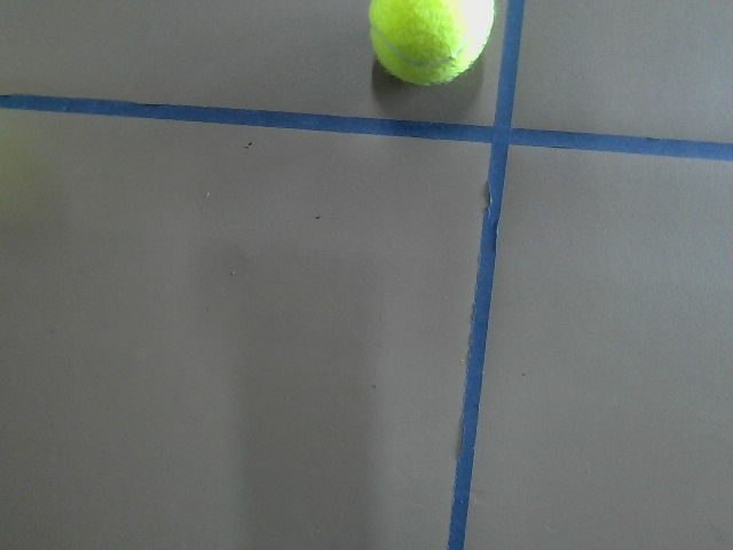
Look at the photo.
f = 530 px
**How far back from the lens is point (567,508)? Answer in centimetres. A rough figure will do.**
About 34 centimetres from the camera.

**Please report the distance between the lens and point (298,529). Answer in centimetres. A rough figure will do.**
Maybe 36 centimetres.

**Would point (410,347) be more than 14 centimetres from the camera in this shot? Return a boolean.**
true

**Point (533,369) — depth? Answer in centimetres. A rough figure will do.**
Point (533,369) sits about 33 centimetres away.

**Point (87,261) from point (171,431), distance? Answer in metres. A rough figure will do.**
They're about 0.13 metres apart.

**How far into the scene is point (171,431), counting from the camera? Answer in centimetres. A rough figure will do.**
It's roughly 36 centimetres from the lens.

